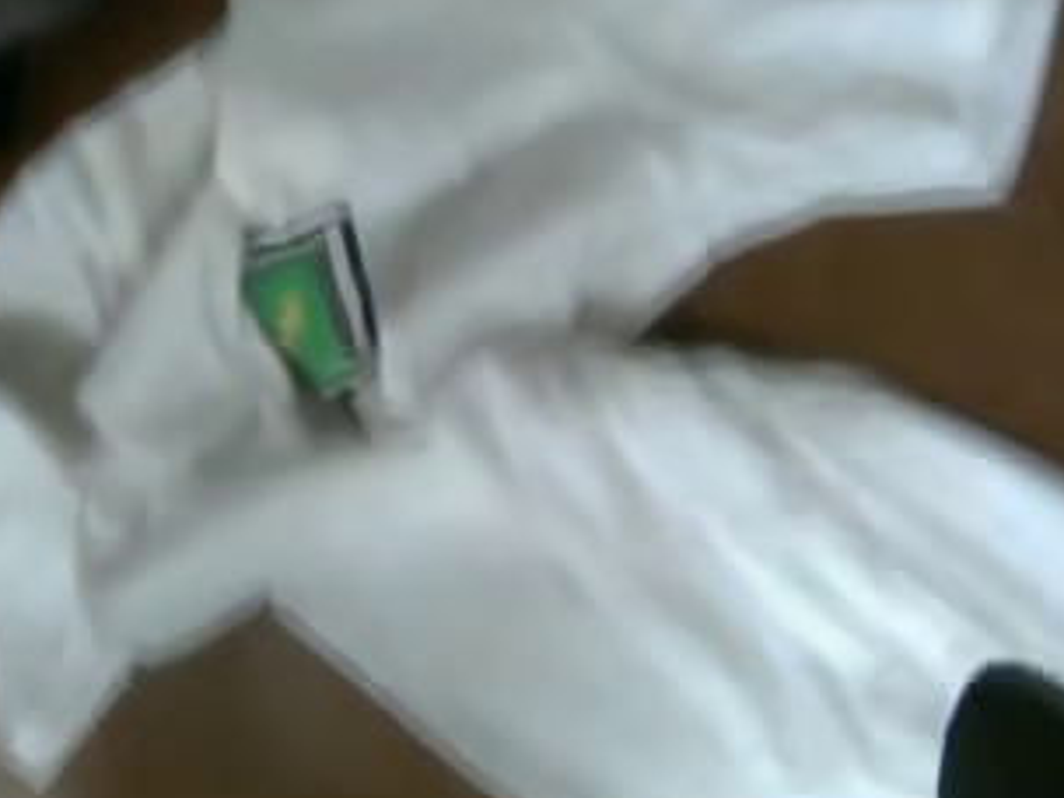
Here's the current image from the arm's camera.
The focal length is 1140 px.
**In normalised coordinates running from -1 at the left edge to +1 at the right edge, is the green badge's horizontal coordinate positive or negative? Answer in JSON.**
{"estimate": "negative"}

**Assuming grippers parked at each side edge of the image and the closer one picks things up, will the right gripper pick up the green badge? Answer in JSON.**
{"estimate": "no"}

